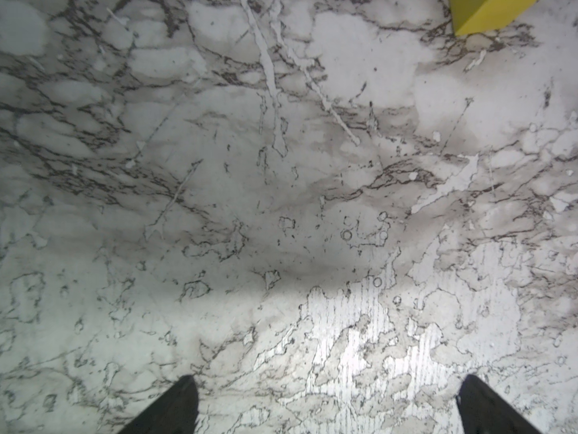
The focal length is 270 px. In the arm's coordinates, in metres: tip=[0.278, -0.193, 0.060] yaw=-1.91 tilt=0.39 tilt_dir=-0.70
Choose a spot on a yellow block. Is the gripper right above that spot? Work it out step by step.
Yellow block: at (481, 12)
Where the gripper would land: (309, 326)
Offset right in the picture: about 0.080 m
Offset up in the picture: about 0.147 m
Picture right, in the arm's axes = (cos(yaw), sin(yaw)) = (cos(-1.91), sin(-1.91)) = (-0.333, -0.943)
Picture up, in the arm's axes = (-sin(yaw), cos(yaw)) = (0.943, -0.333)
Move = offset right * picture right + offset up * picture up = 0.080 * (-0.333, -0.943) + 0.147 * (0.943, -0.333) = (0.112, -0.124) m
New position = tip + move = (0.278, -0.193) + (0.112, -0.124) = (0.390, -0.317) m
Length of the move = sqrt(0.112^2 + (-0.124)^2) = 0.167 m
Lined up (within 0.02 m)? 0.167 >= 0.02, so no
